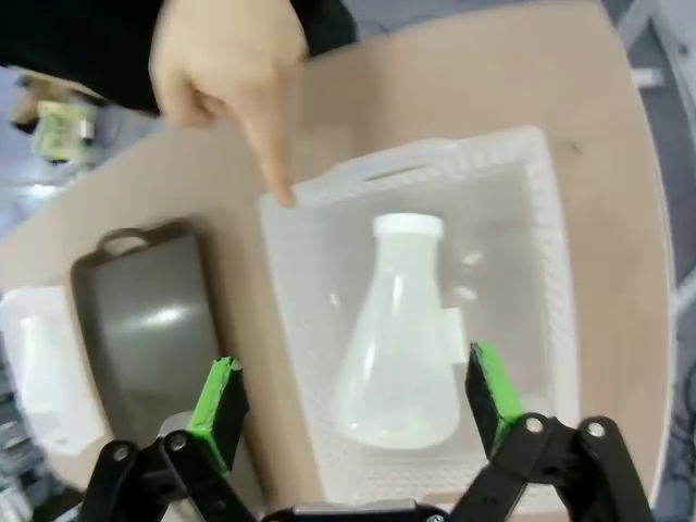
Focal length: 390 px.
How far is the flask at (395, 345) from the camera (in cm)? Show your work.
Real size ≈ 16.9 cm
Edges: (395, 214), (395, 448)
Size in pixels = 448 - 214 = 234 px
Depth = focal length * real size / size in pixels = 390 * 16.9 / 234 = 28.2 cm
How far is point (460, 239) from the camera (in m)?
0.319
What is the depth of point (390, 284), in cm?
28.1
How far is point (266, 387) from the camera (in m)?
0.408
